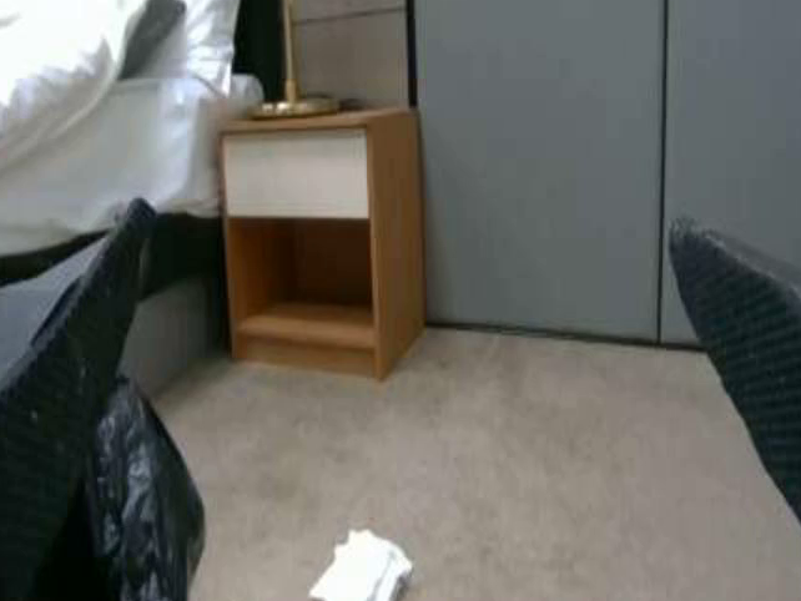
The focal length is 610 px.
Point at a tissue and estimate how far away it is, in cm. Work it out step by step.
Pixel: (362, 576)
Edge pixels: (331, 560), (397, 599)
Apparent span = √((397 − 331)² + (599 − 560)²) = 77 px
Actual span ≈ 9.8 cm
Distance from the camera = focal length × actual span ÷ apparent span = 610 × 9.8 ÷ 77 = 77.6 cm
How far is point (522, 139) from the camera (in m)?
1.39
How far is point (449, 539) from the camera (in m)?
0.82
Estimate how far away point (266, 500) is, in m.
0.94
